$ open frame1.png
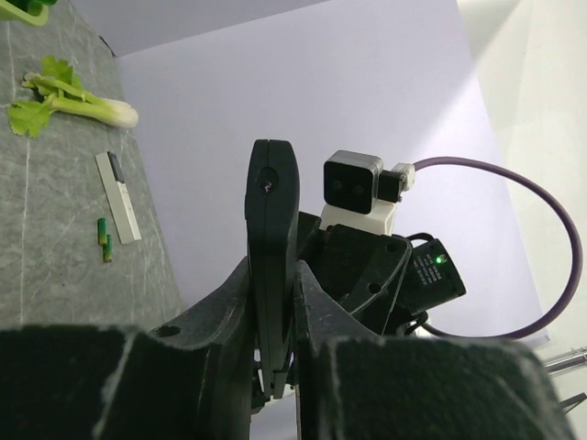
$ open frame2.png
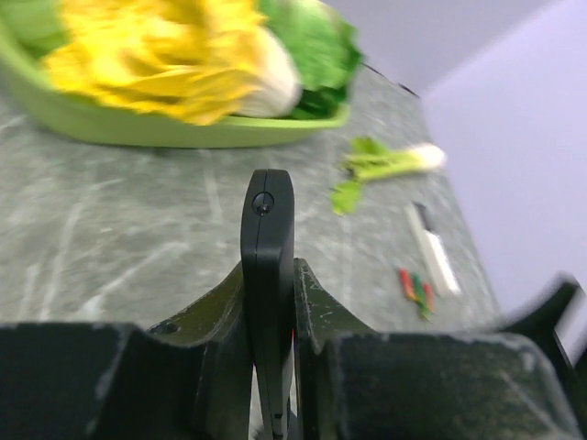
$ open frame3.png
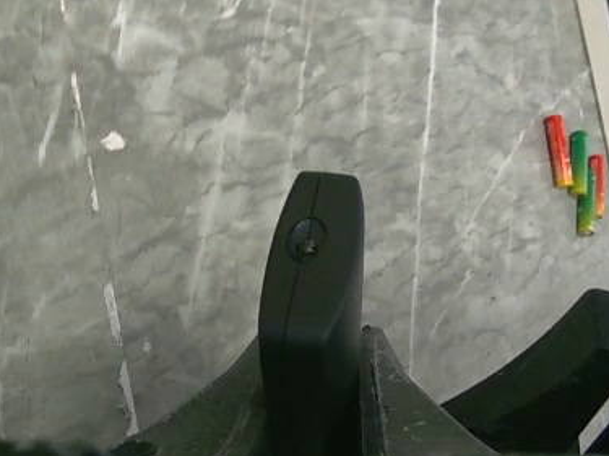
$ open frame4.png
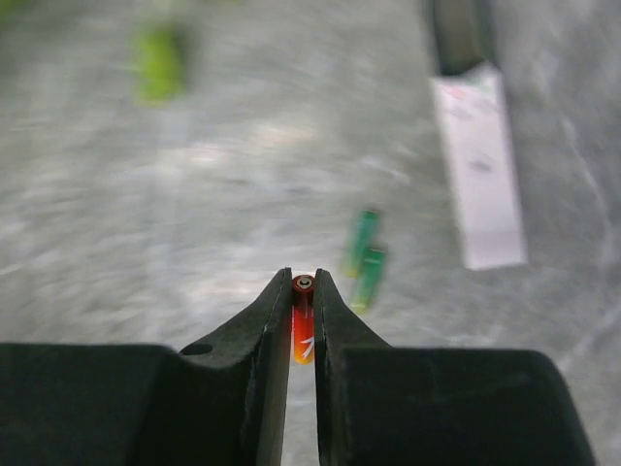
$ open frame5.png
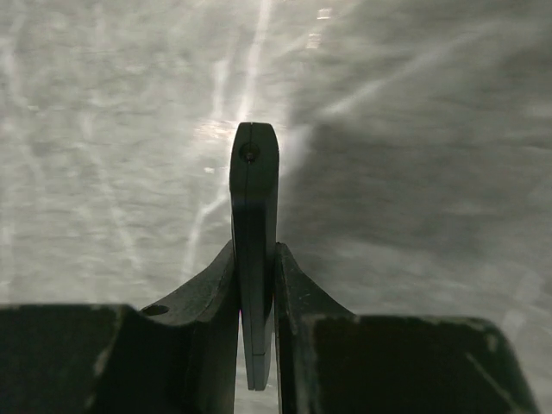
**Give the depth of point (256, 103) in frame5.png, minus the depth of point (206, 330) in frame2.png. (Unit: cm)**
6.9 cm

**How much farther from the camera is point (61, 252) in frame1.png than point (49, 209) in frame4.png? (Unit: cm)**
11.7 cm

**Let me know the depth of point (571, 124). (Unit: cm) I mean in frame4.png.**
approximately 20.1 cm

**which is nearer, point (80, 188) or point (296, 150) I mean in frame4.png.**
point (296, 150)

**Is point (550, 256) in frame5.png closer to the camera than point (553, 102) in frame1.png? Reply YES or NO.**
YES

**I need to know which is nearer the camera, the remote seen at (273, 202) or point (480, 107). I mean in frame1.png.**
the remote seen at (273, 202)

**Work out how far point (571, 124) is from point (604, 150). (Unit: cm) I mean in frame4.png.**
approximately 2.2 cm

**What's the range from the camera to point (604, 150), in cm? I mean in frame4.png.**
approximately 20.0 cm

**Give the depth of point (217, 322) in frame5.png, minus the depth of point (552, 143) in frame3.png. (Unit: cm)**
-29.6 cm

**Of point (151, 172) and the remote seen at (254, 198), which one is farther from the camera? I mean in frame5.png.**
point (151, 172)

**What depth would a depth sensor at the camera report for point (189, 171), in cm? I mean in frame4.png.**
approximately 26.1 cm

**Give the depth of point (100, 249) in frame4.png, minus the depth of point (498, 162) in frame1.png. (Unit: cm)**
-60.6 cm

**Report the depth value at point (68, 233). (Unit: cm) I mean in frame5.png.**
approximately 21.9 cm

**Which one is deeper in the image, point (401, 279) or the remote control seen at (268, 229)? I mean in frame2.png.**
point (401, 279)

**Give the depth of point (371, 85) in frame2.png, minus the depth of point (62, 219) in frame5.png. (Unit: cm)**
51.0 cm

